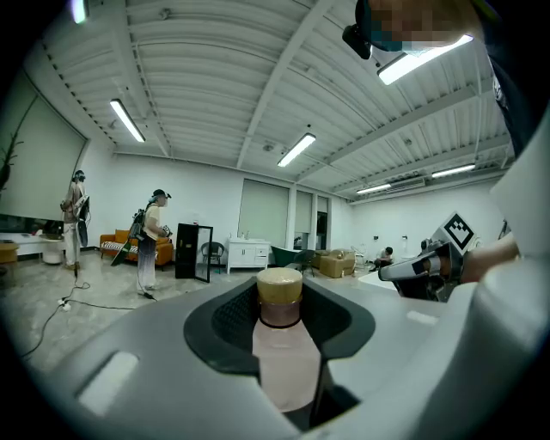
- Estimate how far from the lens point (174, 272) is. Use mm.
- Close to 2091 mm.
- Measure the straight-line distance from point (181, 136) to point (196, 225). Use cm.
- 194.4 cm
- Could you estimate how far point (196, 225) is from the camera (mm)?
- Estimated at 2172 mm.
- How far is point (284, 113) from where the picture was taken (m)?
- Around 1.685 m.
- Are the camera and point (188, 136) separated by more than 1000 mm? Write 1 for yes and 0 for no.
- 1
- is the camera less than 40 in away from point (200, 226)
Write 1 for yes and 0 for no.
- 0
